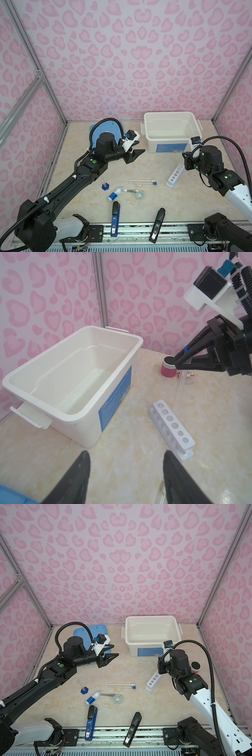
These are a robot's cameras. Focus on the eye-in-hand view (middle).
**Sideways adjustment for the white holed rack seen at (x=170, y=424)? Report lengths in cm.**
Right by 12.3 centimeters.

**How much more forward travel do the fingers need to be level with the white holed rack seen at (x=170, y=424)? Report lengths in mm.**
Approximately 214 millimeters.

